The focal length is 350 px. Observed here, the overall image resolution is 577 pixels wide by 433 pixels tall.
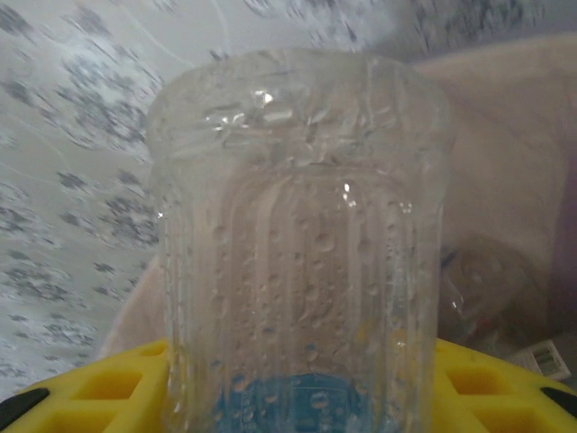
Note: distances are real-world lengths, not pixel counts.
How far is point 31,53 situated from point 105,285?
0.185 meters

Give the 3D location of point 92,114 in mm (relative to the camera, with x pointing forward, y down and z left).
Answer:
(175, -52, 99)

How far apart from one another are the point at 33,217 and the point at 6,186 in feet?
0.088

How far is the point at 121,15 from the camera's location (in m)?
0.145

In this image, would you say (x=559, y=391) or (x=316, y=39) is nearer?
(x=559, y=391)

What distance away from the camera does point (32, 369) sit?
380 mm

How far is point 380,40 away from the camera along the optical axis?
0.162 meters

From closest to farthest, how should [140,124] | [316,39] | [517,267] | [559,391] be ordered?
[559,391] → [316,39] → [140,124] → [517,267]

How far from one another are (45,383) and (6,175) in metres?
0.182

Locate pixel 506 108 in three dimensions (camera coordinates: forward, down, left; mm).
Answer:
(141, -44, -87)

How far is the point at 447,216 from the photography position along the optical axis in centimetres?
21.6

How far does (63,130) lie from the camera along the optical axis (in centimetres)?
18.0

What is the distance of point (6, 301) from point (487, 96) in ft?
1.191

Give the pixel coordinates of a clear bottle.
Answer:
[297,244]

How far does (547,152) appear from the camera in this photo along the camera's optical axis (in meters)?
0.150

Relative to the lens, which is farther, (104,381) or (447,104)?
(447,104)

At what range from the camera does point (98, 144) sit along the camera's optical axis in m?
0.188

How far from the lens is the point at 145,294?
0.574 ft
